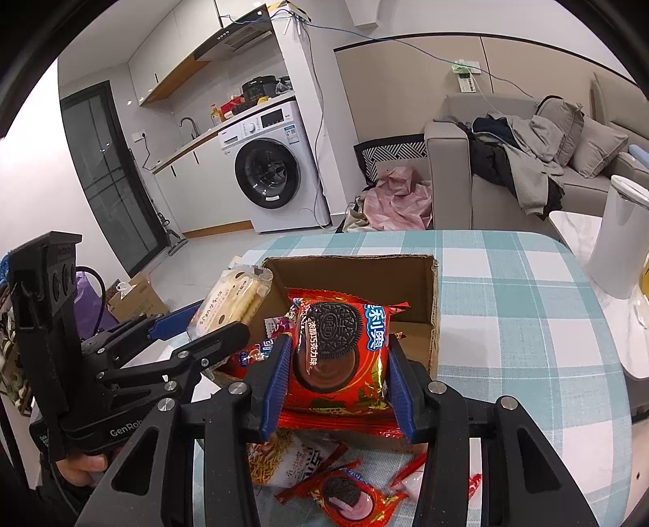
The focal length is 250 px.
How far from the surface at 133,381 is the surface at 447,396?
About 0.4 ft
depth from camera for the surface at 145,211
About 6.8 ft
Q: distance between the surface at 130,271 and the surface at 256,112?
About 6.8 ft
Not the pixel distance, the real one: how far is the surface at 202,182 from the surface at 218,428?
About 7.9 ft
Of the surface at 130,271 and the surface at 133,381, which sits deeper in the scene?
The surface at 130,271
Camera-to-surface at 256,112 range?
About 4.5 ft
